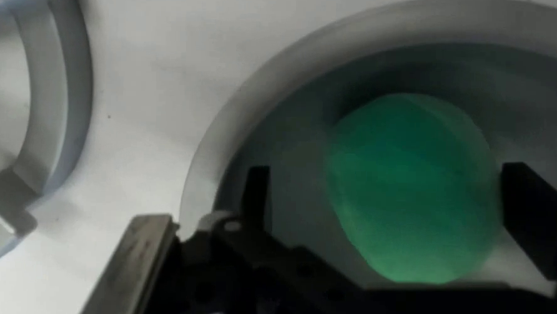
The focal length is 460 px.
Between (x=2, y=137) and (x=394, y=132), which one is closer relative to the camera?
(x=394, y=132)

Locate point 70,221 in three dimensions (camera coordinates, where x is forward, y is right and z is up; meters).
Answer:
(0.173, -0.075, -0.023)

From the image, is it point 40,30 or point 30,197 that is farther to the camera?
point 30,197

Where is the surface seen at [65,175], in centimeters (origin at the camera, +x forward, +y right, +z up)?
(16.1, -7.2, -0.6)

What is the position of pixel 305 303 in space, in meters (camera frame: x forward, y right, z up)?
(0.084, 0.005, -0.026)

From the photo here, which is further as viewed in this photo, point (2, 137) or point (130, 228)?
point (2, 137)

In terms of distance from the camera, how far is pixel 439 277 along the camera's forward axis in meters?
0.13

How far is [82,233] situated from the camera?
17.5 cm

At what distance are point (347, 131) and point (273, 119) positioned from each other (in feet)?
0.09

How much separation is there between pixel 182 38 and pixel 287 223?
0.07 metres

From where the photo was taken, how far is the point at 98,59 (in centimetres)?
14.0

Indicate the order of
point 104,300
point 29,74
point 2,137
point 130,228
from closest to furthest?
point 104,300 → point 130,228 → point 29,74 → point 2,137

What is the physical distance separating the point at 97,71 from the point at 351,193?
0.09m

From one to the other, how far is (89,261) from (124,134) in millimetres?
60

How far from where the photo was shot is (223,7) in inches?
4.90

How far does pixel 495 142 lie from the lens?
13.5 centimetres

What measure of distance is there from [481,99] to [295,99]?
0.06 meters

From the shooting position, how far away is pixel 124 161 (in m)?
0.15

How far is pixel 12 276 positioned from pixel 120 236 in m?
0.06

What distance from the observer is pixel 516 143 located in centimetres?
13.4

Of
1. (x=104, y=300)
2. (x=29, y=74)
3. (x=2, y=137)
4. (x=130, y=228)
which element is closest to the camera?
(x=104, y=300)

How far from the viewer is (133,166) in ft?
0.51

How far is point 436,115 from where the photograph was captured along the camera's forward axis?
122mm
